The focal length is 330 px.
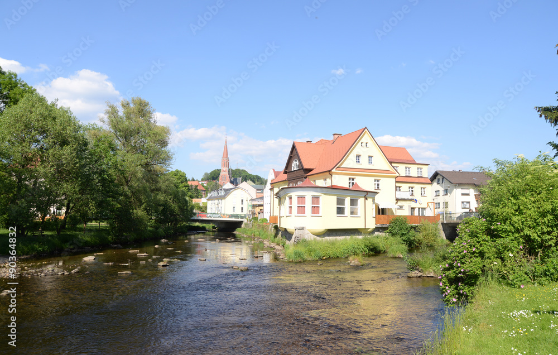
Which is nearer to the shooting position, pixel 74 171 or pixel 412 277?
pixel 412 277

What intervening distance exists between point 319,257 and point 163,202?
25.4m

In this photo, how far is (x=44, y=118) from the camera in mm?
24562

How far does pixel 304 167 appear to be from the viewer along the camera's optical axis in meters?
38.9

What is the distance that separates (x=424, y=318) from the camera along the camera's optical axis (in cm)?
1092

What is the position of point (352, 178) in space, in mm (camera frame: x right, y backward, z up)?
(8193, -36375, -93)

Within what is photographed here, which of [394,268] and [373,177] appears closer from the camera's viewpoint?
[394,268]

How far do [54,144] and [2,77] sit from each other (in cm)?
1276

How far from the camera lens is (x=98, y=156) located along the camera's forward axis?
29547 millimetres

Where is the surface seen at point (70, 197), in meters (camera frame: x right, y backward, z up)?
(-16.14, -25.23, -1.58)

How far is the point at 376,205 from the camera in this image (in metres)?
36.8

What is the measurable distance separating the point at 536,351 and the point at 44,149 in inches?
1178

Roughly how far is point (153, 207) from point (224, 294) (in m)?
26.7

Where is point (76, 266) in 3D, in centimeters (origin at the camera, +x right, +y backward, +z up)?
(-1270, -2041, -557)

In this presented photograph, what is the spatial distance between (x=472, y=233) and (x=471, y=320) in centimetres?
428

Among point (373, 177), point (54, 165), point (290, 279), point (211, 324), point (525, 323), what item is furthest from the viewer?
point (373, 177)

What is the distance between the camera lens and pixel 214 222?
69688 millimetres

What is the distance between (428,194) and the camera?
44375 mm

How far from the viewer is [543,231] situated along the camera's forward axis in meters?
10.3

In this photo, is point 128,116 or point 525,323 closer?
point 525,323

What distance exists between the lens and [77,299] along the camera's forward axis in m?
13.3

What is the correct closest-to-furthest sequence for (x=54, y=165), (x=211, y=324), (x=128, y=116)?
(x=211, y=324) < (x=54, y=165) < (x=128, y=116)

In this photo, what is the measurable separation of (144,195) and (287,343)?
3109 centimetres
